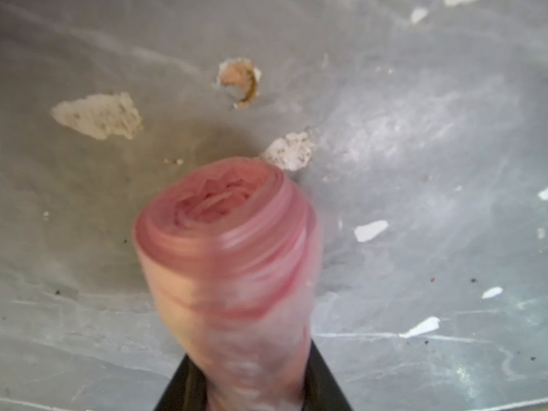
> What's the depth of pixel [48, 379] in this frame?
12.8 centimeters
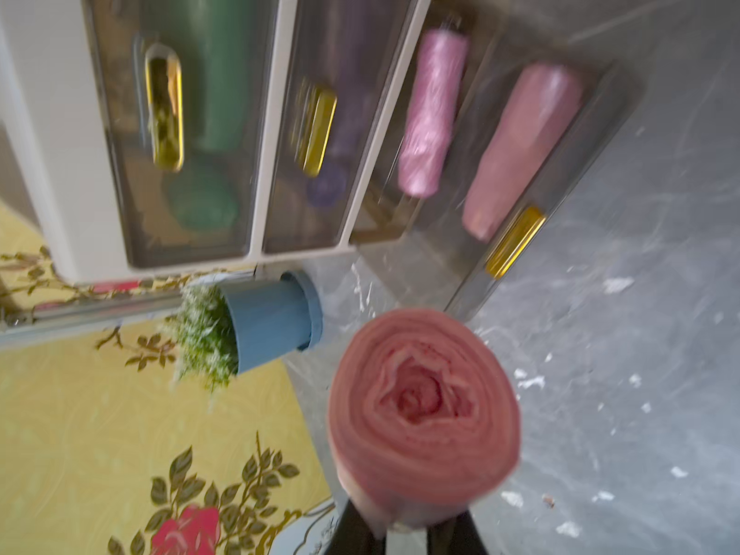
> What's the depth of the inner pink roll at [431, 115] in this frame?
23.2 centimeters
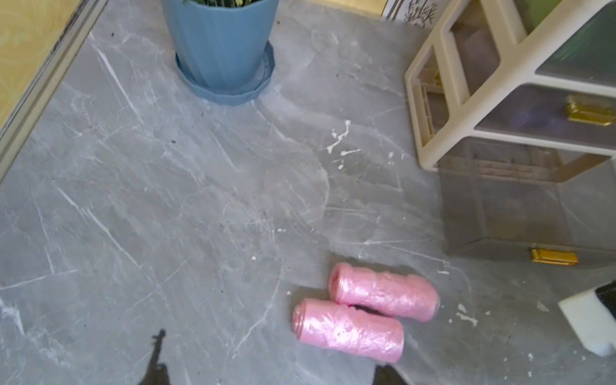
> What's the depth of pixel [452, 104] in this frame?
38.3 centimeters
